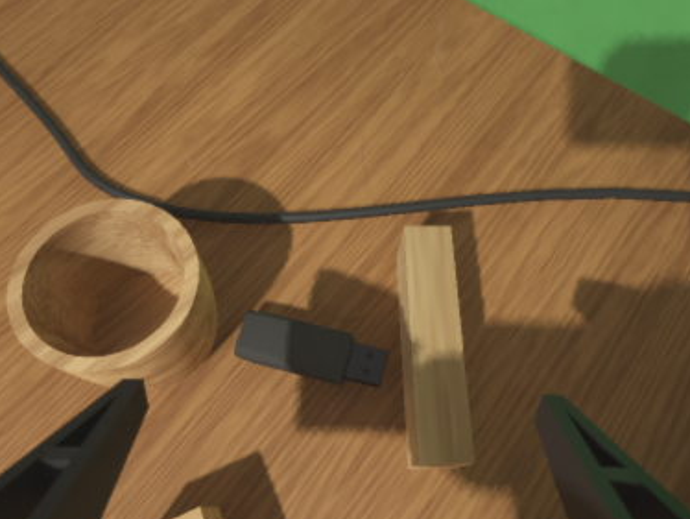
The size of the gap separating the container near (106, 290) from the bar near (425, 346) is 6.0 cm.
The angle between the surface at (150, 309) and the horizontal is 0 deg.
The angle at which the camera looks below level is 64 deg.
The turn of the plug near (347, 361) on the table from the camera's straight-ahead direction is 77 deg.
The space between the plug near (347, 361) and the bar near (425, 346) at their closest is 0.5 cm.
